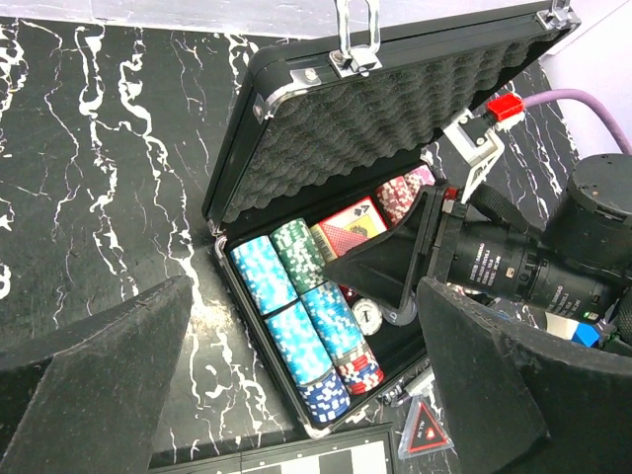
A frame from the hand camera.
[request] For this image, is the camera closer to the spot at x=556, y=368 or not, when compared with the spot at x=382, y=281?
[reply] yes
[request] What's the camera depth reading for the spot at x=195, y=91?
[reply] 17.0 in
[request] Find the distance between the spot at x=583, y=434 and the camera.
[reply] 2.4 in
[request] If you stretched a string from the spot at x=248, y=457 straight to the spot at x=382, y=281, how long would it be?
[reply] 7.6 in
[request] What is the depth value of the spot at x=94, y=140?
[reply] 14.7 in
